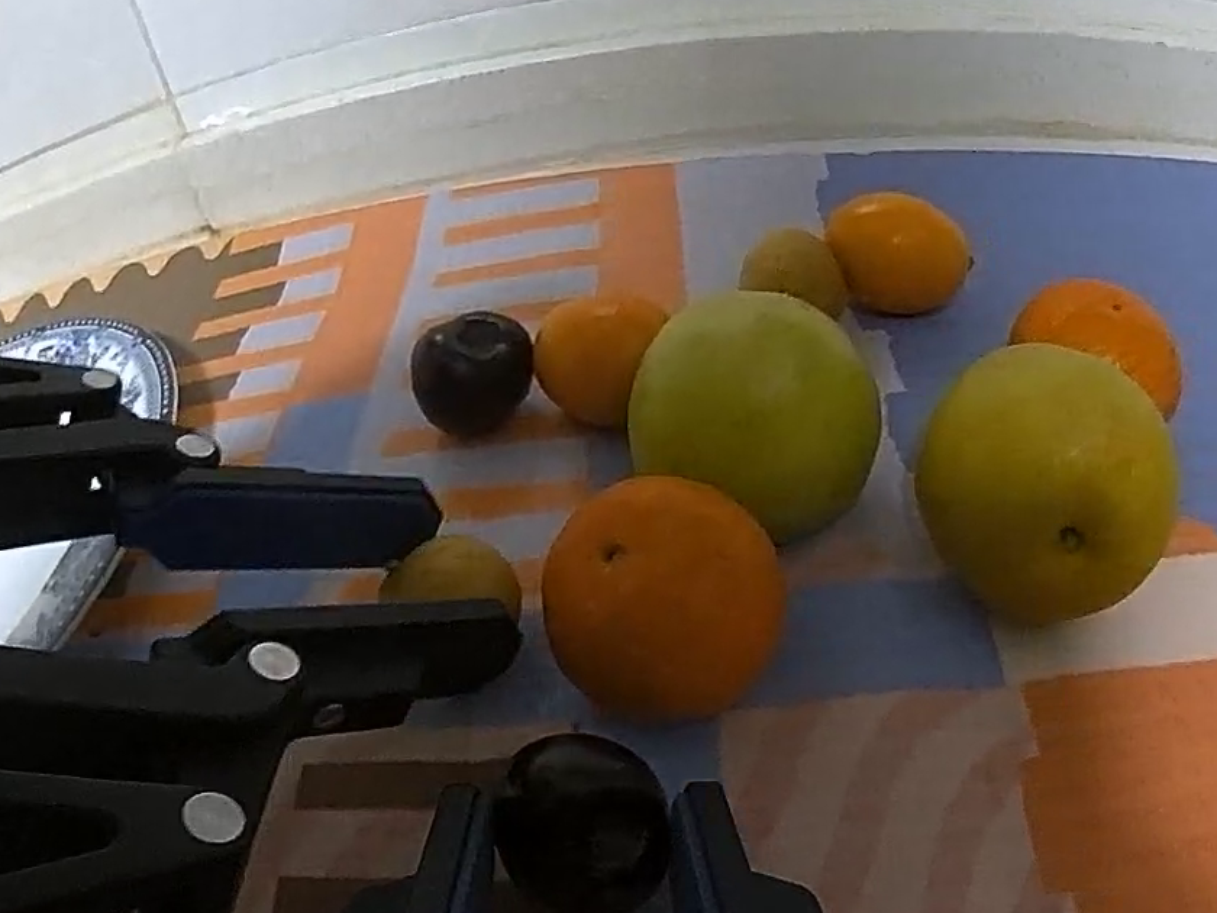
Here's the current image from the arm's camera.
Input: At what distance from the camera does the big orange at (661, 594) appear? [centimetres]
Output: around 13.6 cm
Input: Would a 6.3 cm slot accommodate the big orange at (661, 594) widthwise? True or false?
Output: true
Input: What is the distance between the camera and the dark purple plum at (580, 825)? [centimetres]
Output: around 11.8 cm
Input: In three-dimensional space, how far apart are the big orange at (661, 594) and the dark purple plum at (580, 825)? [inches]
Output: around 1.5 in
